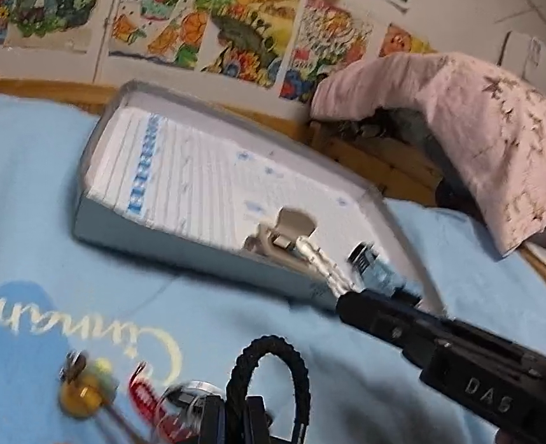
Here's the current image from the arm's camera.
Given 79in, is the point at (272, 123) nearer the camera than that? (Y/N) Y
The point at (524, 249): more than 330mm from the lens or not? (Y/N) Y
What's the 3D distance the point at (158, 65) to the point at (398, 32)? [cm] approx 83.6cm
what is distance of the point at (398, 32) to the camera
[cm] Roughly 126.7cm from the viewpoint.
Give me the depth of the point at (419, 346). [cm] It's about 15.3cm away.
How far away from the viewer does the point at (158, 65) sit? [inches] Looks like 41.6in.
